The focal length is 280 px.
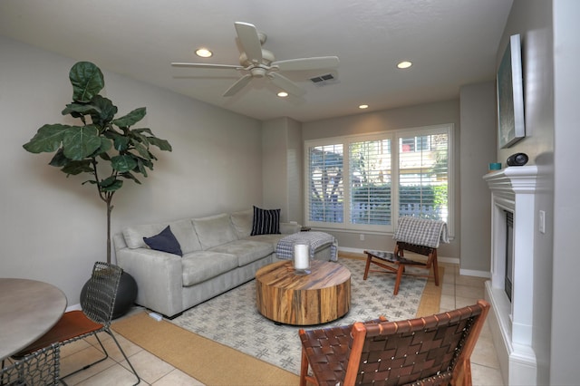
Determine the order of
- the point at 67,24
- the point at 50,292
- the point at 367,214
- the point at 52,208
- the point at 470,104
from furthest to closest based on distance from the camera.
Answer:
the point at 367,214
the point at 470,104
the point at 52,208
the point at 67,24
the point at 50,292

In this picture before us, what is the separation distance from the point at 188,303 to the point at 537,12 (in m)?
3.59

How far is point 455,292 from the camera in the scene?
3363mm

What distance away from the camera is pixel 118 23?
2299 millimetres

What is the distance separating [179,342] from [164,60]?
2798mm

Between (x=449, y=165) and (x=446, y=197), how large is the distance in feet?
1.69

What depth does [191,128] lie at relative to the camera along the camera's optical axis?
423 centimetres

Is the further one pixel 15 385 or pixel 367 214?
pixel 367 214

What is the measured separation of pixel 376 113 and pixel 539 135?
3703mm

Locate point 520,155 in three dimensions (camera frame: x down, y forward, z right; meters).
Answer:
(-0.24, 1.80, 1.50)

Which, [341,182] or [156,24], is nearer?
[156,24]

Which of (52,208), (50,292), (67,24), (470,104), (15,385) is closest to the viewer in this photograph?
(15,385)

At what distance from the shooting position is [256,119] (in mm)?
5582

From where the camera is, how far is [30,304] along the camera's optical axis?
141 cm

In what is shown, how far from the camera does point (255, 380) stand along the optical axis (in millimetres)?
1896

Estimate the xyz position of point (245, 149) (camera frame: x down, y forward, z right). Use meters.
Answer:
(-0.83, 5.32, -0.86)

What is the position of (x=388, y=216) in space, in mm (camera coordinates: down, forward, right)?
(418, 5027, 1780)

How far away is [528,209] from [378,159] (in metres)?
3.49

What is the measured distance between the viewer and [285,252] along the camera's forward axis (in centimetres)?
405

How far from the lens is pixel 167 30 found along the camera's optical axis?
2.41 m

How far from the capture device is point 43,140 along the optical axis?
2.27 m

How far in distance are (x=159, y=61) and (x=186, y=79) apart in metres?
0.49

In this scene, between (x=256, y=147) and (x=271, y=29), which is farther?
(x=256, y=147)
